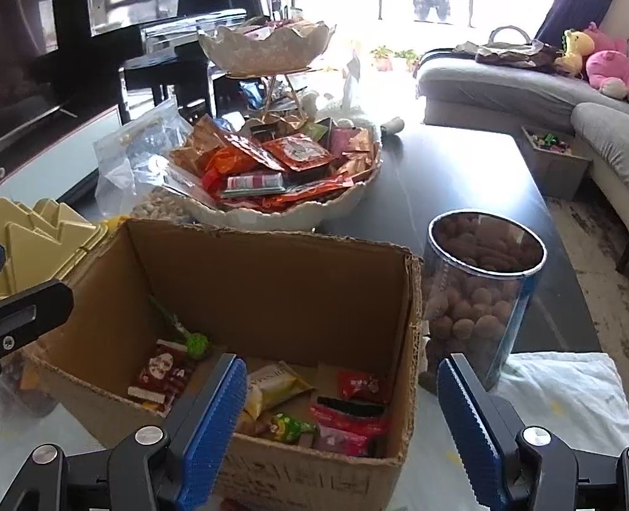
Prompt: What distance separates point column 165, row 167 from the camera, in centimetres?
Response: approx. 44.3 centimetres

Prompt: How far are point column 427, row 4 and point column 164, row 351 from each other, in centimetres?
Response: approx. 414.8 centimetres

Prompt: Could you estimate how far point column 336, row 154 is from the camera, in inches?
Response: approx. 19.3 inches

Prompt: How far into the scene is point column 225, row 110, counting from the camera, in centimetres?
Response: approx. 205.3 centimetres

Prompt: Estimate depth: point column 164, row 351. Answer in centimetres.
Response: approx. 32.8 centimetres

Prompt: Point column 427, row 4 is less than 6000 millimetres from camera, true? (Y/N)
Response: Y

